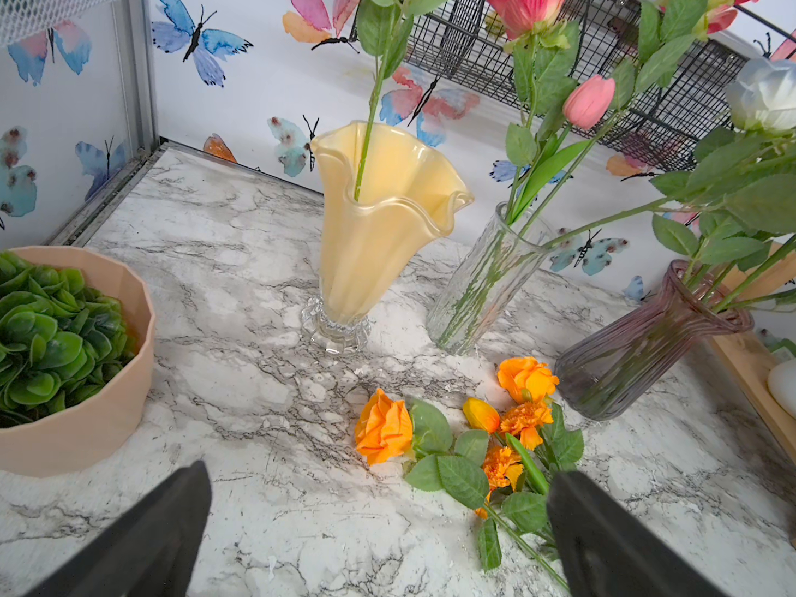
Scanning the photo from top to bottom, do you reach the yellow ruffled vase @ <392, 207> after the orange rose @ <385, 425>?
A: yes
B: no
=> B
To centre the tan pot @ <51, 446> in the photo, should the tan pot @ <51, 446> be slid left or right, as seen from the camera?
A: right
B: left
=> A
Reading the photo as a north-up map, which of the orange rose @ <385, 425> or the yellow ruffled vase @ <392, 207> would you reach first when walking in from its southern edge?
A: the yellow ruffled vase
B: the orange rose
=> B
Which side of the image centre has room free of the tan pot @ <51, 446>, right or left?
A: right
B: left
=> A
